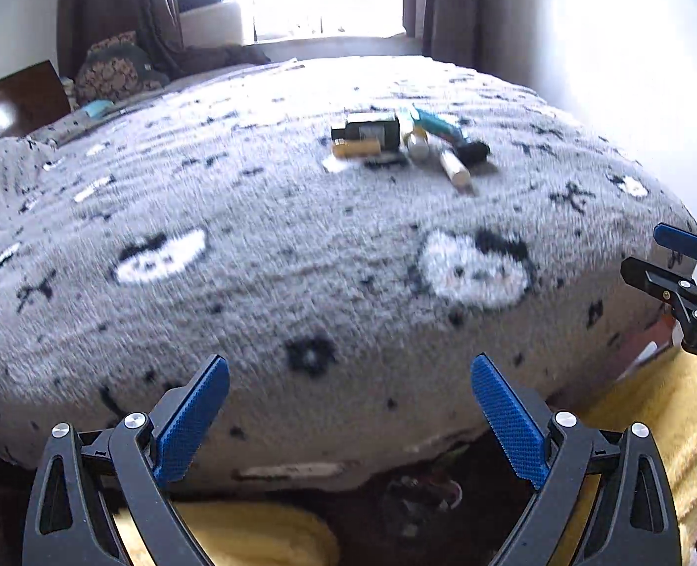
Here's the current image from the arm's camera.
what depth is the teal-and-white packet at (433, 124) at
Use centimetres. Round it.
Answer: 32 cm
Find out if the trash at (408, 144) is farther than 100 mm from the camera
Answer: yes
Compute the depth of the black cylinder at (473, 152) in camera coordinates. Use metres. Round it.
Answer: 0.31 m
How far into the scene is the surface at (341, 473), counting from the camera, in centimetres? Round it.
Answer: 25 cm
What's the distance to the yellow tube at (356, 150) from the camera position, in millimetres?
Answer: 328 mm
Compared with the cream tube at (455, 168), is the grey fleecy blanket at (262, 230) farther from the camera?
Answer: no
